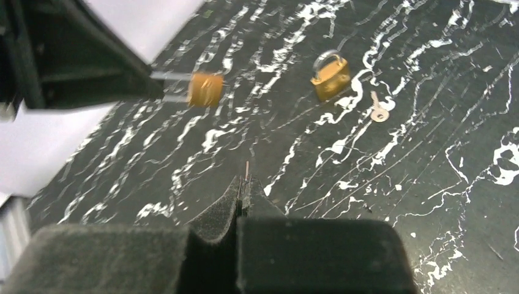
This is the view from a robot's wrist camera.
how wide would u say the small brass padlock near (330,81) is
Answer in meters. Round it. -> 0.05
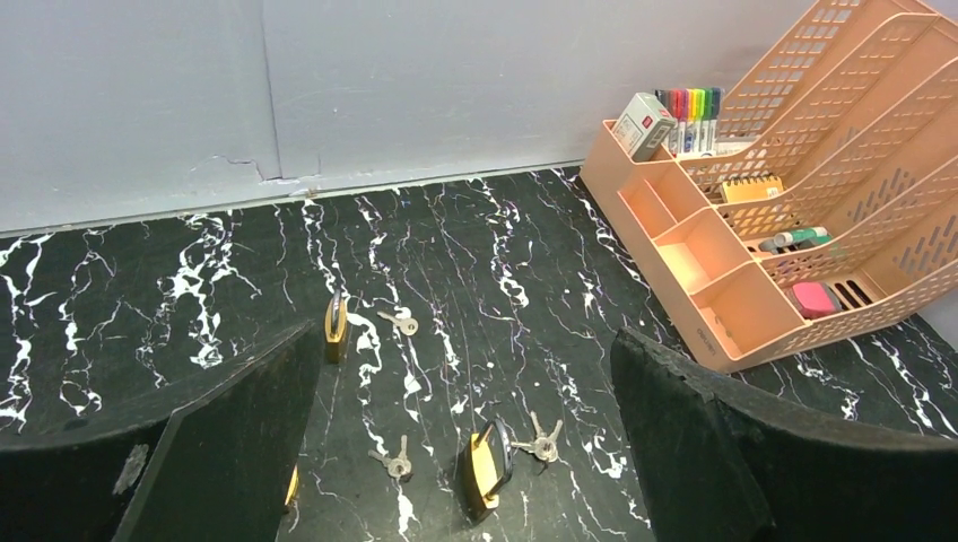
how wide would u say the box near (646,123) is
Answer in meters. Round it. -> 0.06
